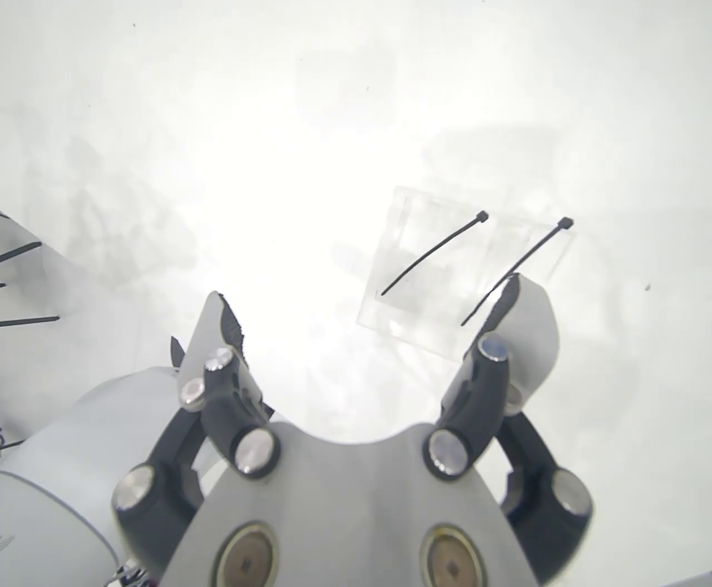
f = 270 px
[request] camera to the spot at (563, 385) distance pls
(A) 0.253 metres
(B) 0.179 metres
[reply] B
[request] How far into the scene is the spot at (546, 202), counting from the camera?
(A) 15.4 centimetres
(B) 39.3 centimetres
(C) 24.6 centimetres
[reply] A
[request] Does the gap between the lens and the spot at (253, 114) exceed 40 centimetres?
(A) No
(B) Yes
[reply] A
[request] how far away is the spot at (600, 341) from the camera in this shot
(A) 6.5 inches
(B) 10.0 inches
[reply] A
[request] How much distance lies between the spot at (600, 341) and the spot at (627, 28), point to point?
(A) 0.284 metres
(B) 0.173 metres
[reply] B
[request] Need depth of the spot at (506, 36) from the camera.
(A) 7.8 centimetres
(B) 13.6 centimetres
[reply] B
